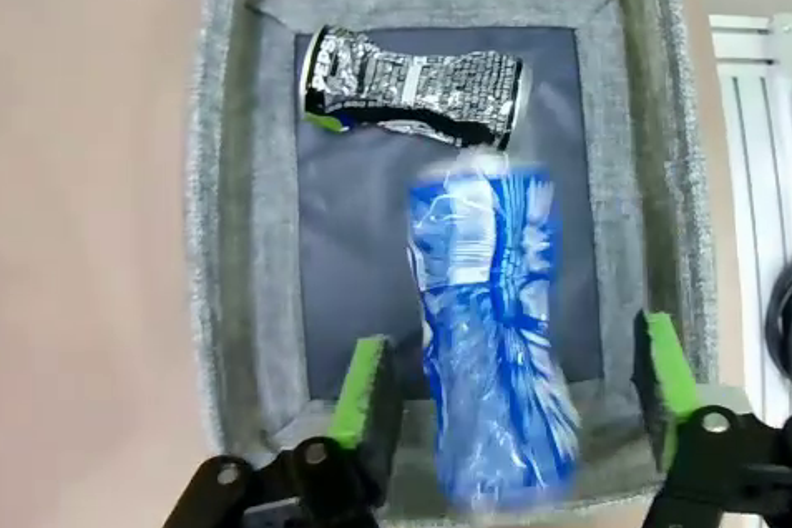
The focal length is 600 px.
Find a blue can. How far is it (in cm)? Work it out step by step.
Position in the image: (485, 221)
Opposite edges: (425, 335), (547, 325)
Apparent size = sqrt((547 - 425)^2 + (335 - 325)^2) = 122 px
True size ≈ 4.1 cm
Distance = focal length * true size / apparent size = 600 * 4.1 / 122 = 20.2 cm
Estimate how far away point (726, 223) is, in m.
0.34
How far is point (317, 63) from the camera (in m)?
0.28
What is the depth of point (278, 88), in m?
0.32
